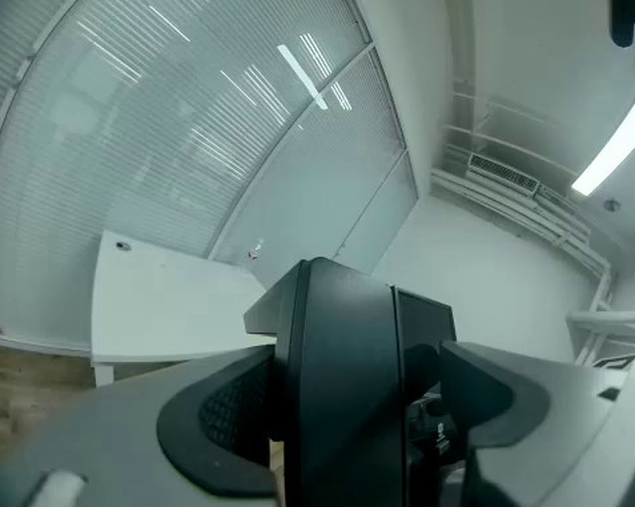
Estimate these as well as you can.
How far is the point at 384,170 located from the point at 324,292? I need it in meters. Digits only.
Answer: 1.96
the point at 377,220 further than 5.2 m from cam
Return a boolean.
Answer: False
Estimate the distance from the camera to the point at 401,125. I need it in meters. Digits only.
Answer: 1.53
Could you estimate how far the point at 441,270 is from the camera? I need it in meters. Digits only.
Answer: 2.38
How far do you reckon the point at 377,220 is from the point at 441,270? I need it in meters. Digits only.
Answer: 1.19
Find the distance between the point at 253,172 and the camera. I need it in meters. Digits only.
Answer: 1.04
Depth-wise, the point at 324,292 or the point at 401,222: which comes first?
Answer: point at 324,292
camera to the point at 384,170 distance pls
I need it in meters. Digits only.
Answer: 1.77
